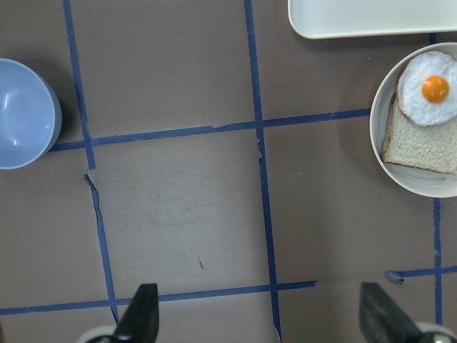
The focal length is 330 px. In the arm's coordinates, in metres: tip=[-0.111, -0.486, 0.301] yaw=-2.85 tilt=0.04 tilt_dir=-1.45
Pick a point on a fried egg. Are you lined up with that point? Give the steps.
Fried egg: at (427, 82)
Spot straight below the gripper: (239, 197)
Error right in the image ≈ 0.238 m
Error up in the image ≈ 0.147 m
Image right, in the arm's axes = (cos(yaw), sin(yaw)) = (cos(-2.85), sin(-2.85)) = (-0.958, -0.287)
Image up, in the arm's axes = (-sin(yaw), cos(yaw)) = (0.287, -0.958)
Move = error right × image right + error up × image up = 0.238 × (-0.958, -0.287) + 0.147 × (0.287, -0.958) = (-0.186, -0.209) m
Target = tip + move = (-0.111, -0.486) + (-0.186, -0.209) = (-0.297, -0.695) m
Length of the move = √((-0.186)² + (-0.209)²) = 0.280 m
Lined up (within 0.02 m)? 0.280 ≥ 0.02, so no
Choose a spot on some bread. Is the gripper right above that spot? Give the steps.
Bread: at (413, 146)
Spot straight below the gripper: (239, 197)
Error right in the image ≈ 0.228 m
Error up in the image ≈ 0.067 m
Image right, in the arm's axes = (cos(yaw), sin(yaw)) = (cos(-2.85), sin(-2.85)) = (-0.958, -0.287)
Image up, in the arm's axes = (-sin(yaw), cos(yaw)) = (0.287, -0.958)
Move = error right × image right + error up × image up = 0.228 × (-0.958, -0.287) + 0.067 × (0.287, -0.958) = (-0.199, -0.130) m
Target = tip + move = (-0.111, -0.486) + (-0.199, -0.130) = (-0.310, -0.616) m
Length of the move = √((-0.199)² + (-0.130)²) = 0.238 m
Lined up (within 0.02 m)? 0.238 ≥ 0.02, so no
